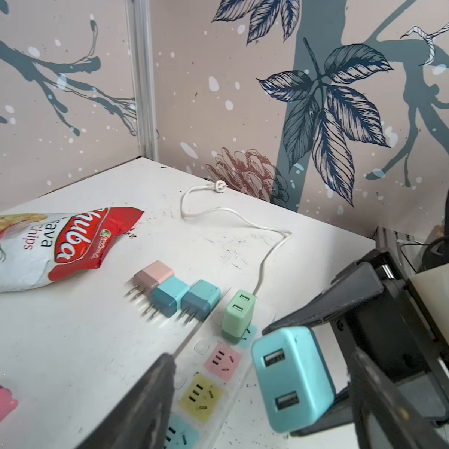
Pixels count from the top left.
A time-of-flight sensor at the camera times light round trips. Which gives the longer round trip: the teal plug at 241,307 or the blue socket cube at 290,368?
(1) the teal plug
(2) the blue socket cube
(1)
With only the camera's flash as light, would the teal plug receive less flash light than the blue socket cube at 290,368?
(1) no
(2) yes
(2)
